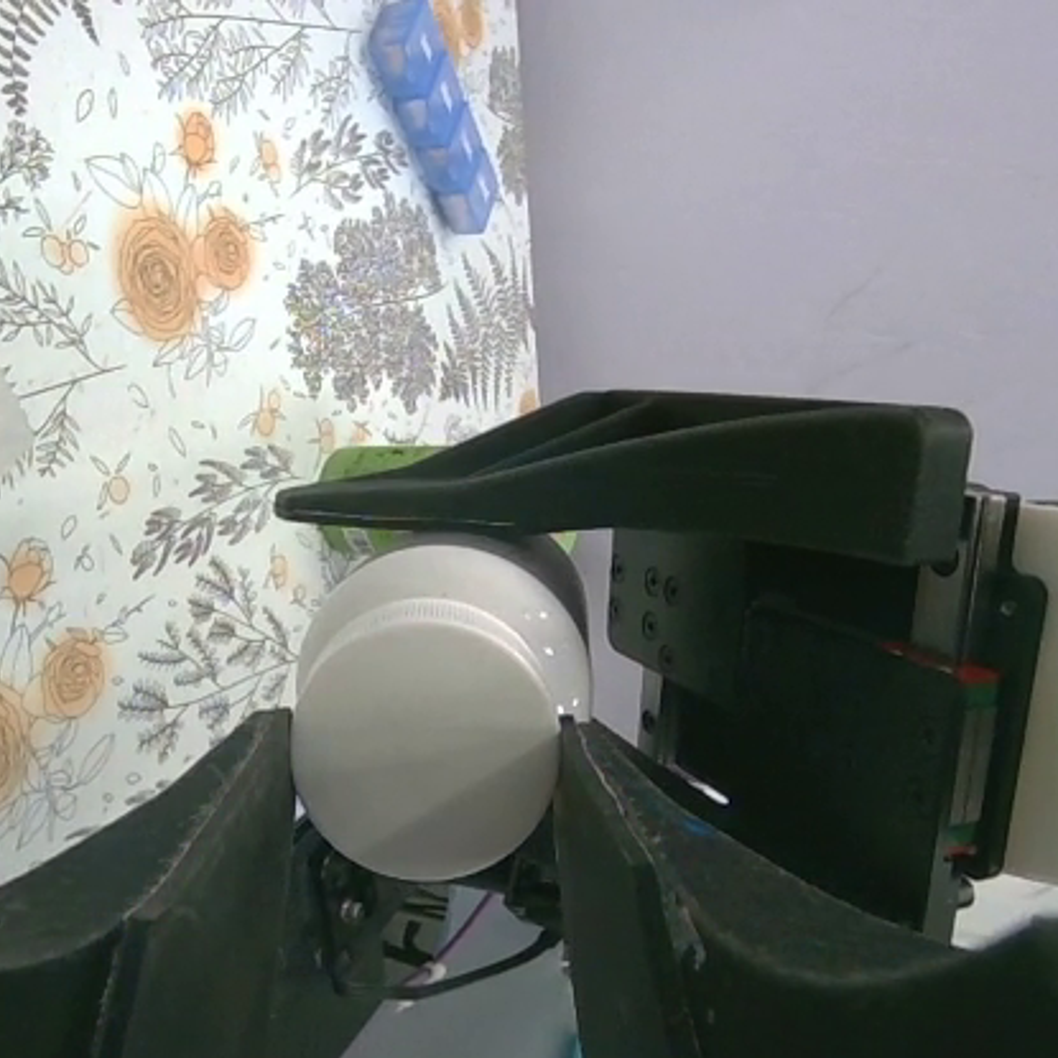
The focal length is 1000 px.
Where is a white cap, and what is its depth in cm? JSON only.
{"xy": [444, 664], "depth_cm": 13.9}
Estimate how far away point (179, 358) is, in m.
0.359
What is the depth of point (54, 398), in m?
0.309
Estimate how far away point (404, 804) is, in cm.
14.5
